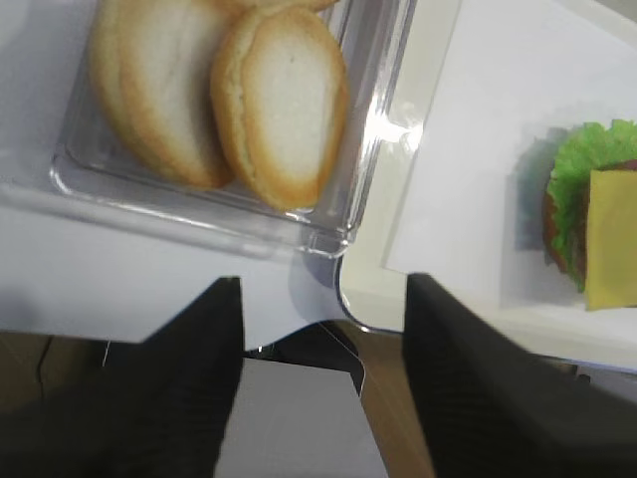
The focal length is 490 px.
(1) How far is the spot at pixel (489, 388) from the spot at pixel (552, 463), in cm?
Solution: 1.8 cm
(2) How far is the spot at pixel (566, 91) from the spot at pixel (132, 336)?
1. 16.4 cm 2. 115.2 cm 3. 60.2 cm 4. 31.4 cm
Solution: 4. 31.4 cm
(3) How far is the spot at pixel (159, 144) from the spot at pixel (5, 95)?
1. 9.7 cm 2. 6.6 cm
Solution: 1. 9.7 cm
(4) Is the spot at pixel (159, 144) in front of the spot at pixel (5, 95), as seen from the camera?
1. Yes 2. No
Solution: 1. Yes
